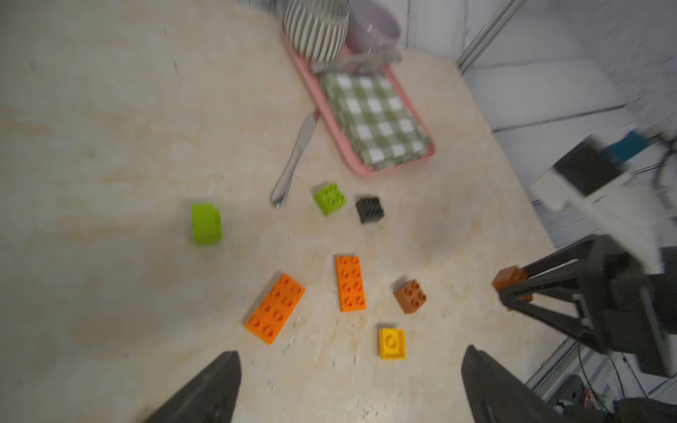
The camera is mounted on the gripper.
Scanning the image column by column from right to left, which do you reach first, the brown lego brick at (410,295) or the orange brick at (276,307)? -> The brown lego brick.
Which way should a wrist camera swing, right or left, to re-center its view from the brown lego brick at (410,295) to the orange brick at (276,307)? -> Left.
